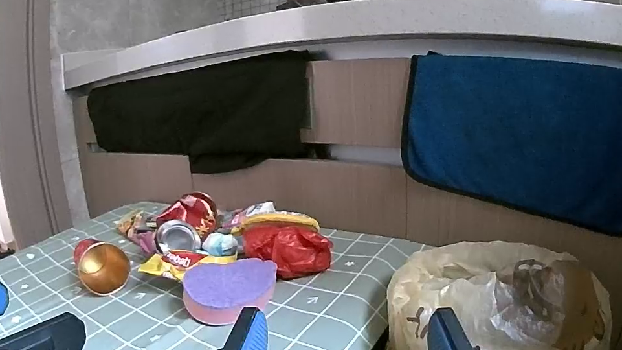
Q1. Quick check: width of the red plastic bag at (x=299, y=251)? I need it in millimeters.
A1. Looks like 64 mm.

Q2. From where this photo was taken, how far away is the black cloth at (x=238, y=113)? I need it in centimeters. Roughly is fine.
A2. 64 cm from the camera.

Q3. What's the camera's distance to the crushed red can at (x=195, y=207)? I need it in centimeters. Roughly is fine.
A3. I'd estimate 56 cm.

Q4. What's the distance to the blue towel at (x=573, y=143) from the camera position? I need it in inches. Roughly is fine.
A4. The depth is 18 in.

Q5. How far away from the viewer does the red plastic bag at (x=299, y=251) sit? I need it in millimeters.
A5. It's 468 mm away.

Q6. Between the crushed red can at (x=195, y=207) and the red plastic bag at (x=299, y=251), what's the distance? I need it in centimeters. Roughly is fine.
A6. Straight line: 20 cm.

